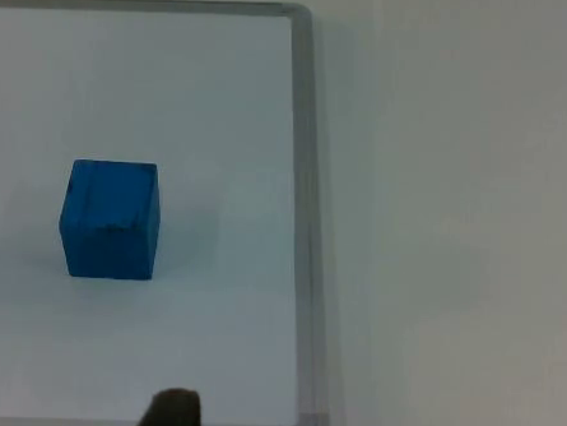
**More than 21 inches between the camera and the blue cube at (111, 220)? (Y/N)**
N

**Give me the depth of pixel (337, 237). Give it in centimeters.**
49.4

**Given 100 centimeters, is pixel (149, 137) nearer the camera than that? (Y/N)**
Y

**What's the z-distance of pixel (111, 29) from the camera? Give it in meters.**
0.615

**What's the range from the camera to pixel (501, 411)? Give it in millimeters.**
421

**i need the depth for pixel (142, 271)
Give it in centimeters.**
45.2

